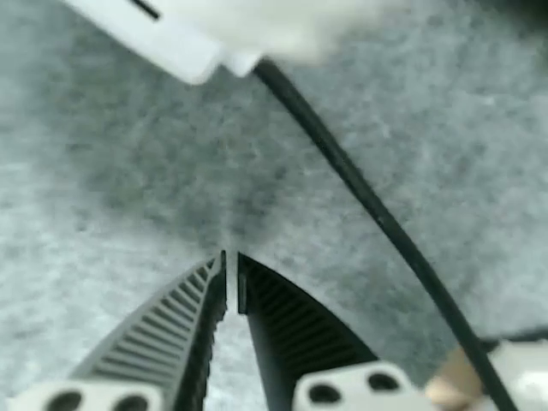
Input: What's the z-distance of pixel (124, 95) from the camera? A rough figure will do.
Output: 9 centimetres.
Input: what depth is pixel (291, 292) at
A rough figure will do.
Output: Somewhere near 10 centimetres.
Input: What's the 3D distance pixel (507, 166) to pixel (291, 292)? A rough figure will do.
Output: I'd say 7 centimetres.
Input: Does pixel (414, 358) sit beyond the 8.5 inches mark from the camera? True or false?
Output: False
